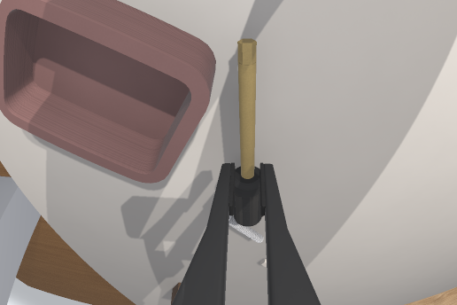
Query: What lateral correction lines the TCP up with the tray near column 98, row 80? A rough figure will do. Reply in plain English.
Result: 0.08 meters to the left to line up with the tray near column 98, row 80.
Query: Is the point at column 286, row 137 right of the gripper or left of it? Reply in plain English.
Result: Right, that's it.
